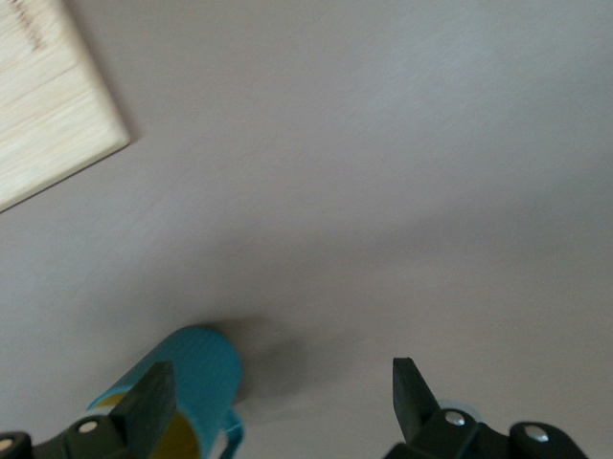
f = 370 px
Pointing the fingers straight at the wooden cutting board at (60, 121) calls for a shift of 17.5 centimeters left and 12.8 centimeters up.
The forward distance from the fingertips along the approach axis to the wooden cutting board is 13.0 centimeters.
